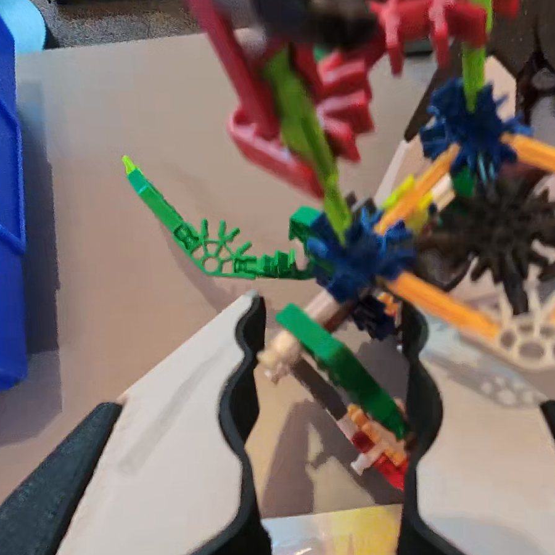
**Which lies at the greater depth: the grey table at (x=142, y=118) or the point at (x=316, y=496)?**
The grey table at (x=142, y=118).

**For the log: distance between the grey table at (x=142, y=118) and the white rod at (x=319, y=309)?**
229 mm.

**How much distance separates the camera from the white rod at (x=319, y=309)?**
137 mm.

